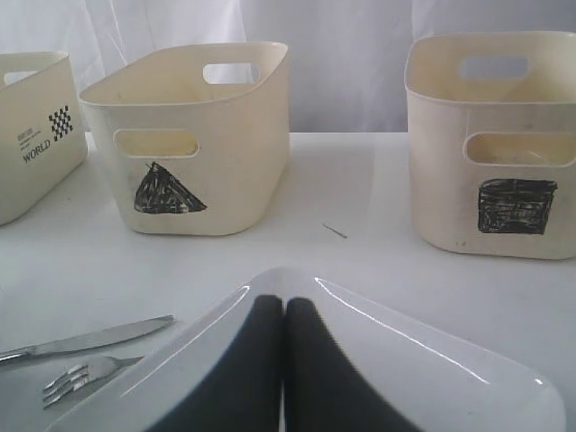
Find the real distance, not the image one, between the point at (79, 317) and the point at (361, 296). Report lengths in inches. Approx. 9.8 in.
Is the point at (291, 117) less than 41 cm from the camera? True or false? False.
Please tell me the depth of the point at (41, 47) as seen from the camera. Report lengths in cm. Approx. 86.8 cm.
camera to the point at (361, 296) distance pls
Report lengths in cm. Approx. 40.8 cm.
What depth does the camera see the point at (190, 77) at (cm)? Approx. 71.1 cm.
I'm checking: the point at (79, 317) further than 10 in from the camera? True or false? True.
